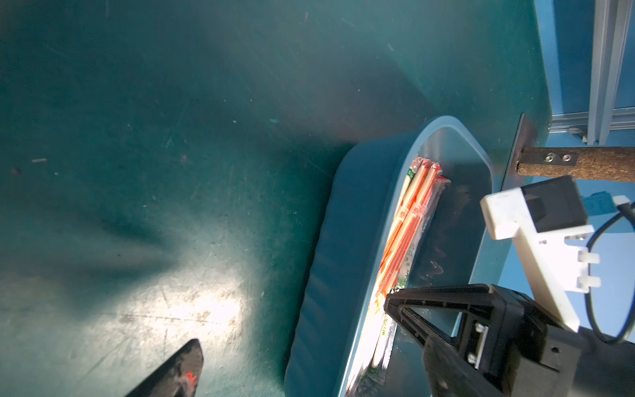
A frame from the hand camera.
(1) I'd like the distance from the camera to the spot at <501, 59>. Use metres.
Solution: 0.298
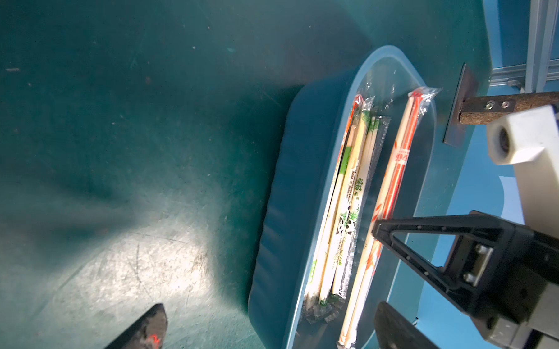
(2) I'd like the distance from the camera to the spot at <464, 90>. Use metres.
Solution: 0.438
